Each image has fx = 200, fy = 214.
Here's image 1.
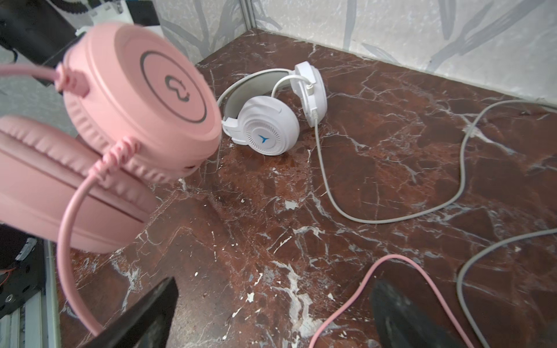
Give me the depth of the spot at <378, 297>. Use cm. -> about 8.7 cm
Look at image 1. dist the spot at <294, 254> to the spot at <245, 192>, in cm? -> about 12.3 cm
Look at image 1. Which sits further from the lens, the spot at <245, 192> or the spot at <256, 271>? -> the spot at <245, 192>
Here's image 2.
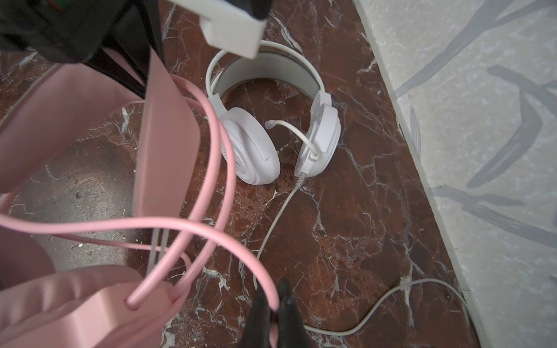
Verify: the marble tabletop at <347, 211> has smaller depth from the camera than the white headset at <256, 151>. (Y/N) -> N
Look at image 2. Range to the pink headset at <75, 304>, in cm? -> about 7.7 cm
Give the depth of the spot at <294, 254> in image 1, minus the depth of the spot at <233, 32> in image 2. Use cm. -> 16.4 cm
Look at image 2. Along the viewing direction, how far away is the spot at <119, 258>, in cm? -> about 23.7 cm
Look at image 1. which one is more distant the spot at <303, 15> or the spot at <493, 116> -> the spot at <303, 15>
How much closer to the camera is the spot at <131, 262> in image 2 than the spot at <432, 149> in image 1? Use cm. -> 5.6 cm
